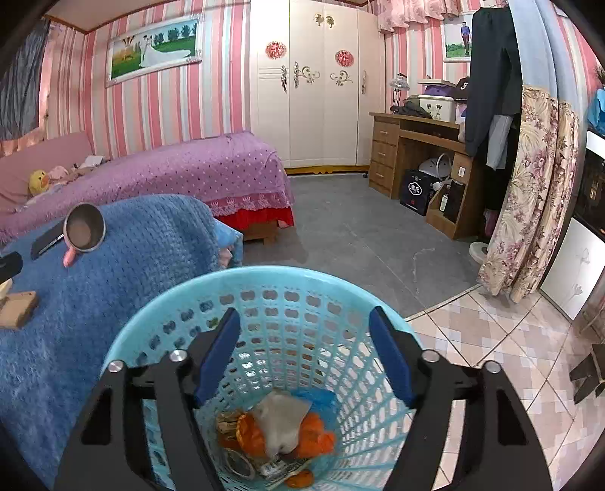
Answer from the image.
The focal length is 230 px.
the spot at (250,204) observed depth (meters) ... 1.03
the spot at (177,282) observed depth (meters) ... 0.29
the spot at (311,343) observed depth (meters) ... 0.26
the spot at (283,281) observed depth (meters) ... 0.23
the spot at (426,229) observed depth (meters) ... 1.42
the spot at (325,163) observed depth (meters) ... 2.49
